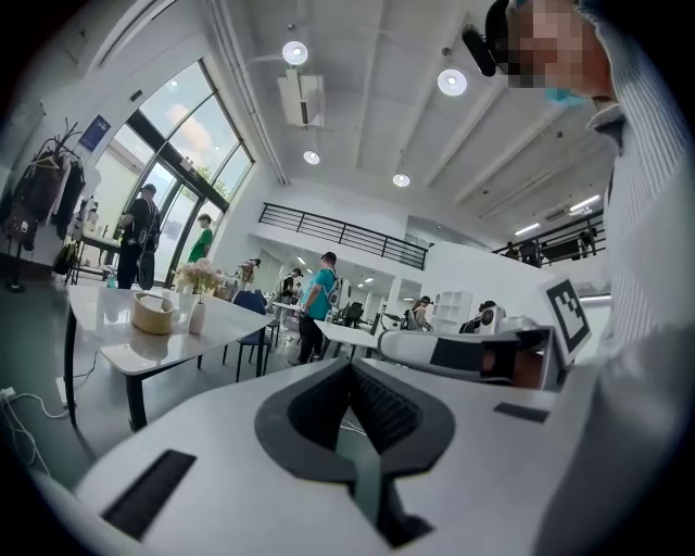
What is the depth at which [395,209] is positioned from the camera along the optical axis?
232.86 inches

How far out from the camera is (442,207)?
237.02 inches

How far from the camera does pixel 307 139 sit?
471.1 cm

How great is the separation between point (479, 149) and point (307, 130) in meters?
5.665

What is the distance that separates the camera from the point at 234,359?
1655 millimetres

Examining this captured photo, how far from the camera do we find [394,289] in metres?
5.335

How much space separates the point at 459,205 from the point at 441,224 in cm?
149.9

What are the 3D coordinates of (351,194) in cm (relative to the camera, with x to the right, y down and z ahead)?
(18.5, -313.4, 586.5)

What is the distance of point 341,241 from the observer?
5.686 metres

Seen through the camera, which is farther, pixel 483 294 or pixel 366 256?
pixel 366 256

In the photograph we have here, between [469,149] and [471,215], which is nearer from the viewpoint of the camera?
[469,149]

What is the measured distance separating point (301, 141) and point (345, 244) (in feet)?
13.702

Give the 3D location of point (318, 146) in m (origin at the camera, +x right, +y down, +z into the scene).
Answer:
(-1.014, -4.809, 5.036)

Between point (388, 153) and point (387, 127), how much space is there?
38.74 inches

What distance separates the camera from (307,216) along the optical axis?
5719mm

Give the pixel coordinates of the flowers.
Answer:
[200, 279]

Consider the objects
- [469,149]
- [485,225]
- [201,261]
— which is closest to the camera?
[201,261]

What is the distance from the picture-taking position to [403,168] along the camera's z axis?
5463 millimetres
